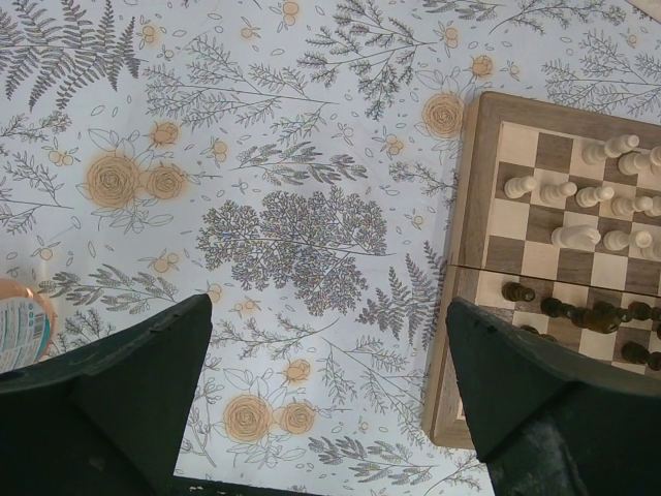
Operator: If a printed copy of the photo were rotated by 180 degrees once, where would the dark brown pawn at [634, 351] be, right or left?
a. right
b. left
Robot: b. left
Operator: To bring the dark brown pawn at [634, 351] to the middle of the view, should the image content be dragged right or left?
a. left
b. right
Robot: a. left
